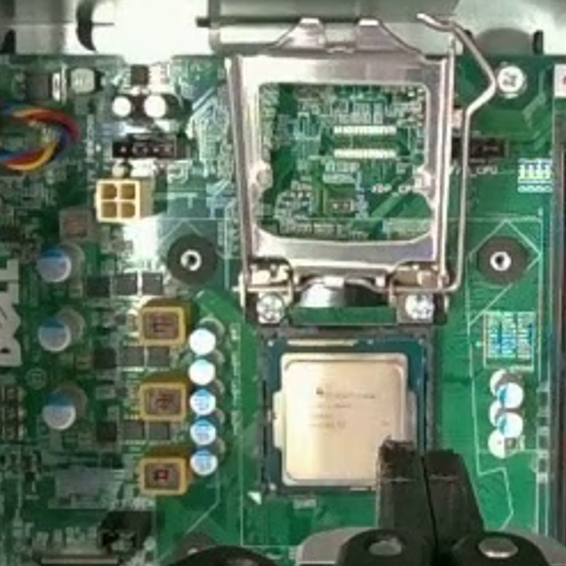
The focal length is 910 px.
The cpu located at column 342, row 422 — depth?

roughly 21.9 centimetres

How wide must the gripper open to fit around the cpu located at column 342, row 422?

roughly 3.3 centimetres

